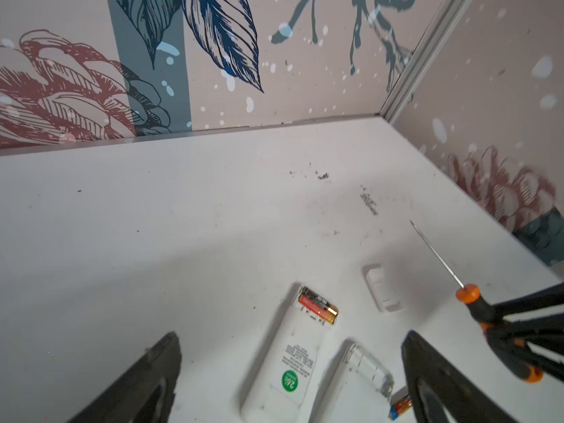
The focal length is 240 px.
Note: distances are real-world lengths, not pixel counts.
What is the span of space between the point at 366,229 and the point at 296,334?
0.203 metres

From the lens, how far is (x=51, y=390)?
0.186 metres

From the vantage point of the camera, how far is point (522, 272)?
41.8 centimetres

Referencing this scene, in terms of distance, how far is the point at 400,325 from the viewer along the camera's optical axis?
0.292 meters

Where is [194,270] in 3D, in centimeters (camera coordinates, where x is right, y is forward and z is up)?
(-9.6, 26.7, -6.1)

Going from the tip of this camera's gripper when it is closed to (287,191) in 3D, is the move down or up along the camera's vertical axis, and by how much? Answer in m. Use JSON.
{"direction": "up", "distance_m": 0.080}

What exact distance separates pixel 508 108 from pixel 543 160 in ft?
0.398

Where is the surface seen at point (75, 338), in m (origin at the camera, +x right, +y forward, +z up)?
(-0.173, 0.207, -0.100)

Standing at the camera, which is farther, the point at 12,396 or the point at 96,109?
the point at 96,109

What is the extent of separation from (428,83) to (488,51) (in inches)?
5.15

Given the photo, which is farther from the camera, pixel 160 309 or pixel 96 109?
pixel 96 109

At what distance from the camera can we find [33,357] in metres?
0.194

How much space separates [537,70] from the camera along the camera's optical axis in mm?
439

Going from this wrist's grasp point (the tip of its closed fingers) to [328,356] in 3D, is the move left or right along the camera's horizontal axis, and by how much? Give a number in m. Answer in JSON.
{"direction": "right", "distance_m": 0.047}

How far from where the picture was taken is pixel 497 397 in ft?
0.884

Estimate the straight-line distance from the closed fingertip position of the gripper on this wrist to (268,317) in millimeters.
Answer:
173

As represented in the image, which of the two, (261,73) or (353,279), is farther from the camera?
(261,73)

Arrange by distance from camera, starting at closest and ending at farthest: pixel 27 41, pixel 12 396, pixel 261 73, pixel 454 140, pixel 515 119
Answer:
pixel 12 396 → pixel 27 41 → pixel 261 73 → pixel 515 119 → pixel 454 140

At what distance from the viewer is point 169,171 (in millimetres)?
340

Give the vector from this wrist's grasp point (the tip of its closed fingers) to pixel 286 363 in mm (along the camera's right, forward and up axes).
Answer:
(2, 126, -81)

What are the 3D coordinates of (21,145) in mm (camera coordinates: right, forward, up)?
(-346, 325, 82)

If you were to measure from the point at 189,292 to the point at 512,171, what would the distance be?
26.75 inches

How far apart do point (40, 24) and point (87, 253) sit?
24.1cm

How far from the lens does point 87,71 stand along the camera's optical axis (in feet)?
1.018

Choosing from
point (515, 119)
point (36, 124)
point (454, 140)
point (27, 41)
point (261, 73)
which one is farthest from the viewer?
point (454, 140)

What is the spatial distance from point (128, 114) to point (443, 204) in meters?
0.592

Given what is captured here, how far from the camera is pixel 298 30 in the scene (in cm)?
41.4
